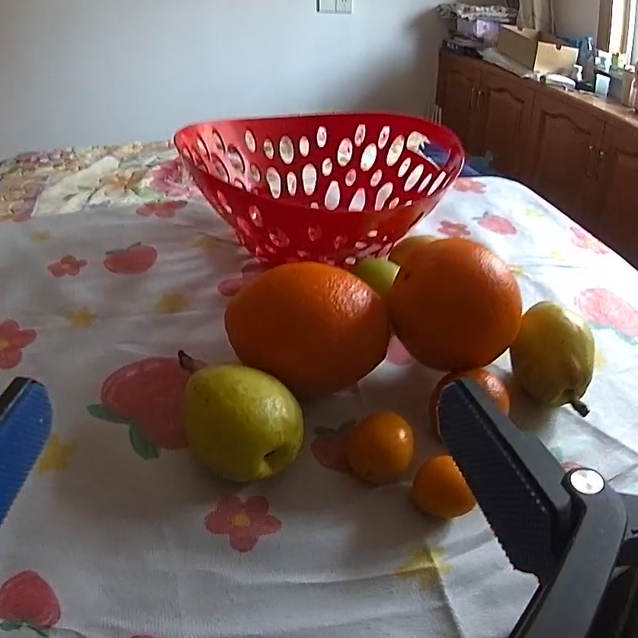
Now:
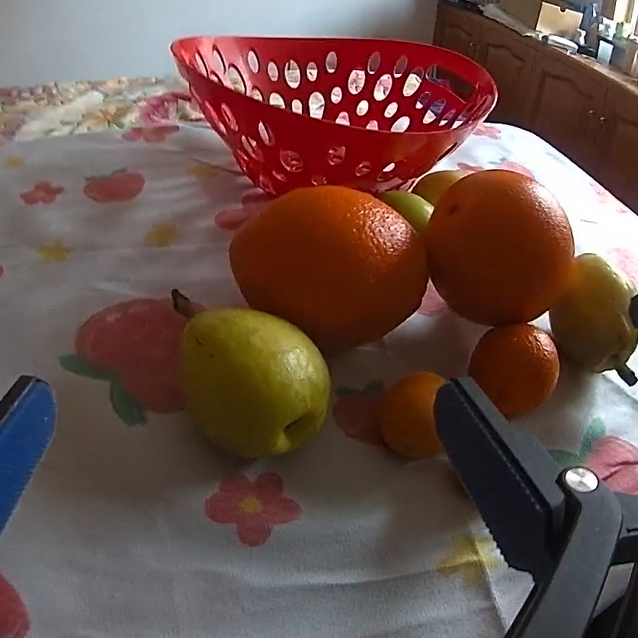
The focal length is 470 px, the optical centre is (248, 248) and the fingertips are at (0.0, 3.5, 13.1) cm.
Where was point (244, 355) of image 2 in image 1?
[230, 400]
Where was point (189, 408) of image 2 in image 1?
[191, 444]
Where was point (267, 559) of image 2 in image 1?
[253, 562]
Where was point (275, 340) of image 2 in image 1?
[255, 389]
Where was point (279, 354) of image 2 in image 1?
[258, 399]
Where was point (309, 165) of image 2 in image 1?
[294, 240]
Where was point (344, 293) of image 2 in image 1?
[314, 351]
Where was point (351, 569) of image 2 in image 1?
[322, 571]
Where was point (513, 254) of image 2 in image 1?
[457, 313]
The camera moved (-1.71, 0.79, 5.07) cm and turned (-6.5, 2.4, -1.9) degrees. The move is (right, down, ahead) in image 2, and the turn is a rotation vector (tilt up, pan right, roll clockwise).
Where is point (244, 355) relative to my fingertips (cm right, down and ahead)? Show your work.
In image 1: (230, 400)
Lens distortion: small
Without the rotation = (230, 400) rotated by (6.5, -2.4, 1.9) degrees = (207, 342)
Parallax in x = 207 − 244 = -37 px
Pixels from centre = 207 − 248 = -41 px
Depth = (focal length × move right − pixels from centre × move ahead) ÷ parallax = (470 × (-1.71) − (-41) × 5.07) ÷ (-37) = (-803.7 − (-207.87)) ÷ (-37) = -595.83 ÷ (-37) = 16.1 cm
Right of the camera = (x − centre x) × depth ÷ focal length = (244 − 248) × 16.1 ÷ 470 = -0.1 cm
Down from the camera = (y − centre y) × depth ÷ focal length = (355 − 248) × 16.1 ÷ 470 = 3.7 cm
Offset = (right, down, depth) − fingertips = (-0.1, 3.7, 16.1) − (0.0, 3.5, 13.1) = (-0.1, 0.2, 3.0) cm
Between the fingers? no
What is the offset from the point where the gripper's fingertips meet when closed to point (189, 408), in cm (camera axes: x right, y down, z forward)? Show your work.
In image 1: (191, 444)
Lens distortion: too large to triangulate
Depth by eye ≈ 17.4 cm
Right of the camera ≈ -2.3 cm
Down from the camera ≈ 6.2 cm
Offset = (right, down, depth) − fingertips = (-2.3, 6.2, 17.4) − (0.0, 3.5, 13.1) = (-2.3, 2.7, 4.3) cm
Between the fingers? no
